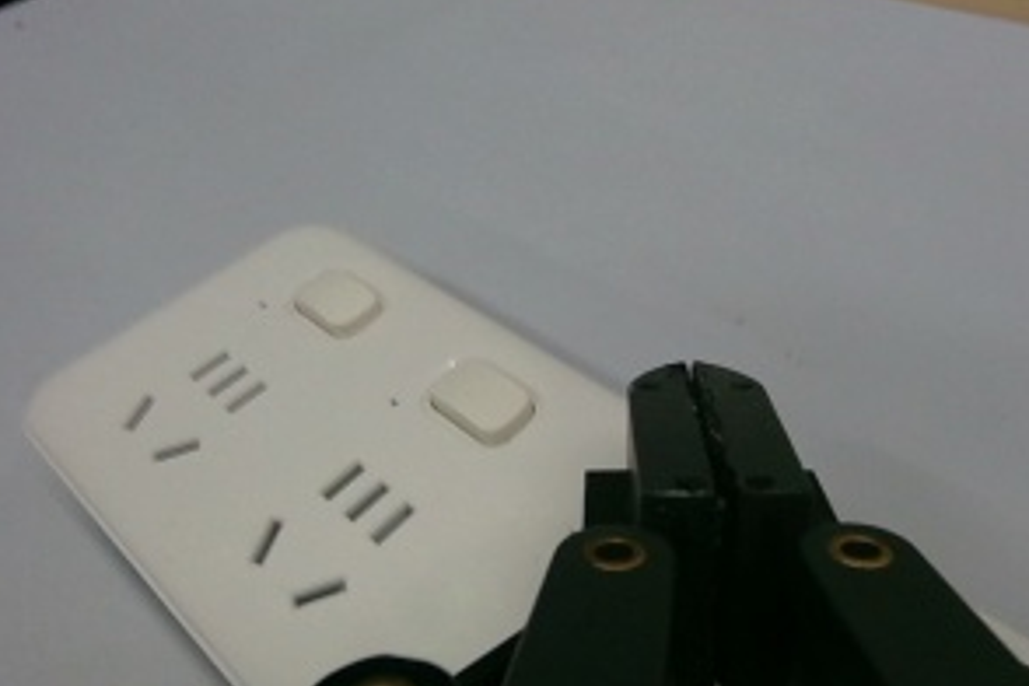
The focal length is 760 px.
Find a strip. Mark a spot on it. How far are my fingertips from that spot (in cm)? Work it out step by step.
Where the fingertips would meet: pixel (681, 425), depth ≈ 11.2 cm
Strip: pixel (211, 470), depth ≈ 12.5 cm
Forward = object depth - fingertip depth = 12.5 - 11.2 = 1.3 cm
Right of the fingertips ≈ -7.6 cm
Down from the fingertips ≈ 0.8 cm
Total distance = √(forward² + right² + down²) = √(1.3² + (-7.6)² + 0.8²) = 7.8 cm
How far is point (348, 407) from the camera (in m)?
0.13
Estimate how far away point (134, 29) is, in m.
0.32
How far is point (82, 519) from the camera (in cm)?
15.5
